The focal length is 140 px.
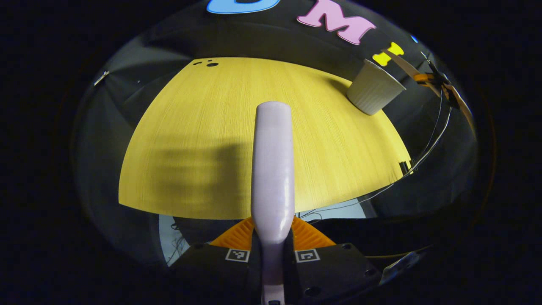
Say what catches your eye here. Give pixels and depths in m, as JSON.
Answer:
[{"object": "ribbed white bin", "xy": [374, 87], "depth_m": 0.332}, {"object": "lilac broom handle", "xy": [273, 169], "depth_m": 0.110}, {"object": "yellow desktop", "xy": [190, 140], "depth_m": 0.247}]

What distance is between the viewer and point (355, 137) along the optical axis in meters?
0.363

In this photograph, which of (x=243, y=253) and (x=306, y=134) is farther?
(x=306, y=134)

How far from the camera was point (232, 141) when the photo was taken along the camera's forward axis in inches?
10.52

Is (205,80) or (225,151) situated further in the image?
(205,80)

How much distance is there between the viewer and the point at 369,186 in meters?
0.289

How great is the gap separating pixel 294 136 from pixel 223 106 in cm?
20.0

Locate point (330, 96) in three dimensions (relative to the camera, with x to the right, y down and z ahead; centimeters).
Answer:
(23.2, -26.1, 44.8)

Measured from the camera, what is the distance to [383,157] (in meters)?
0.359

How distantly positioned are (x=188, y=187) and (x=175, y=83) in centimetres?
42.7

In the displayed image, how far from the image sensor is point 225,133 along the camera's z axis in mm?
272

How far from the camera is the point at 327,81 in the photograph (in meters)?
0.515

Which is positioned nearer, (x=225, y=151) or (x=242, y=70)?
(x=225, y=151)

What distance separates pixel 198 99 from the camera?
30.7 cm

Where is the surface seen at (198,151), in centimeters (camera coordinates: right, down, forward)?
(-14.2, -0.7, 23.9)

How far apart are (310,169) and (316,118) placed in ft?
0.599

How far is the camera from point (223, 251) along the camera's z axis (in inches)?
2.52

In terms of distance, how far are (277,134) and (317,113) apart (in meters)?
0.308
